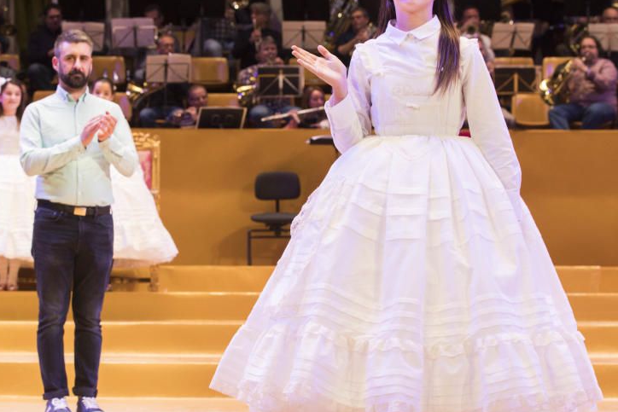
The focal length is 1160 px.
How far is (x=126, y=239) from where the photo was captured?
7.27 m

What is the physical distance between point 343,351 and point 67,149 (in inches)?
83.9

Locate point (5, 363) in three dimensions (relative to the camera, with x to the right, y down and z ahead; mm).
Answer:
(-1517, 789, 5775)

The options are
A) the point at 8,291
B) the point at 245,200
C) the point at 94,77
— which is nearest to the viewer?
the point at 8,291

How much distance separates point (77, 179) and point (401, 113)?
6.31ft

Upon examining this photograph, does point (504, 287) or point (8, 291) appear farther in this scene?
point (8, 291)

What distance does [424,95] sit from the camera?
10.1 feet

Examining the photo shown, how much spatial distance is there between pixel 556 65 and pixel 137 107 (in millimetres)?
4104

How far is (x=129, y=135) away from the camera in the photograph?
4.94 meters

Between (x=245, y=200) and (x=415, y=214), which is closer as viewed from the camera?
(x=415, y=214)

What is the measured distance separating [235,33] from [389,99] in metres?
10.2

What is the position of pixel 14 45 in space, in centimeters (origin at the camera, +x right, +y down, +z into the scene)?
(-381, -207, 1494)

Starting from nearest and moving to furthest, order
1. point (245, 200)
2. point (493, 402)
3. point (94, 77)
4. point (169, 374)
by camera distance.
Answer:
1. point (493, 402)
2. point (169, 374)
3. point (245, 200)
4. point (94, 77)

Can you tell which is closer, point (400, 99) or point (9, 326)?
point (400, 99)

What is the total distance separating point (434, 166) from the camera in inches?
117

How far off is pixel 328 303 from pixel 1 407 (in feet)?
9.40

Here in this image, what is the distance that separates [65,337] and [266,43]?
590cm

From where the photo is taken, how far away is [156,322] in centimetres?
648

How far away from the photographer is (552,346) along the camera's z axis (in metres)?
2.78

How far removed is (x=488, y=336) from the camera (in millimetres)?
2738

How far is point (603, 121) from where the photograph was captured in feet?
32.3

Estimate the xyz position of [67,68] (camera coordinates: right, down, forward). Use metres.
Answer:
(-0.99, -0.56, 4.76)

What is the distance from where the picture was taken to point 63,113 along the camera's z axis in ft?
15.7
